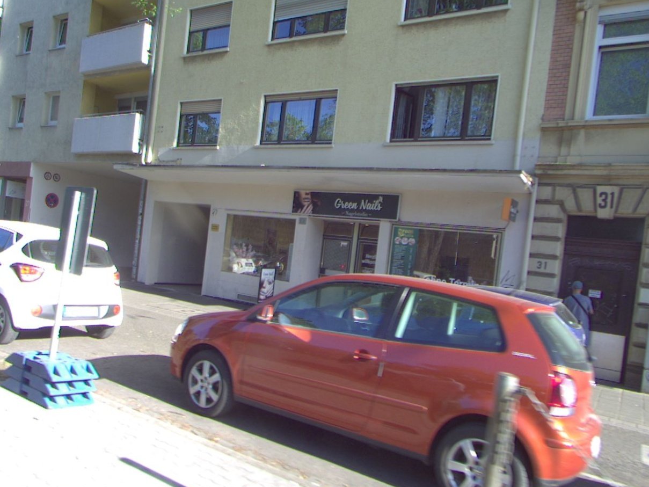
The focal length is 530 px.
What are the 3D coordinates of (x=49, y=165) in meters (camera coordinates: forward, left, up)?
(20.66, 10.97, 2.98)

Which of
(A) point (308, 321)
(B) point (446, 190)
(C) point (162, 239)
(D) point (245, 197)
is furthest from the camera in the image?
(C) point (162, 239)

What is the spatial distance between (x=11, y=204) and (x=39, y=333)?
750 inches

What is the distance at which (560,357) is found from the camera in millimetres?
3572

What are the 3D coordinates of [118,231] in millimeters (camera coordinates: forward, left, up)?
(23666, 9397, 538)

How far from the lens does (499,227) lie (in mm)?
11336

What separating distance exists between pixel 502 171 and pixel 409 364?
710 cm

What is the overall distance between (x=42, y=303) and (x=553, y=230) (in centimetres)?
920

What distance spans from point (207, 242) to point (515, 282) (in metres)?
11.1

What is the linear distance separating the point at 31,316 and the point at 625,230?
33.7 ft

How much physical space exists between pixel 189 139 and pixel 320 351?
14.1 m

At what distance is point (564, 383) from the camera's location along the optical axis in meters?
3.41

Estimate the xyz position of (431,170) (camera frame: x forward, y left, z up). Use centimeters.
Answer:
(1075, -210, 139)

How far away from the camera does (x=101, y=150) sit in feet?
57.6

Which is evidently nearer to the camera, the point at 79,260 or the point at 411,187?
the point at 79,260

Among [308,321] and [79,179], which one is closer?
[308,321]

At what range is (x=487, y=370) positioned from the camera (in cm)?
361

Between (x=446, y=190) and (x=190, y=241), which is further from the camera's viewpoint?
(x=190, y=241)

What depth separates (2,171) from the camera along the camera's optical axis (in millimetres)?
21082

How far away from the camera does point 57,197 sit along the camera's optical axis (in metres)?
21.1

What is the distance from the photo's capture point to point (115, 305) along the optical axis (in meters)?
7.23

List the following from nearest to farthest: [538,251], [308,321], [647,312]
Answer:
[308,321]
[647,312]
[538,251]

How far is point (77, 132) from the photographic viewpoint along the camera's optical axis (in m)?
18.4
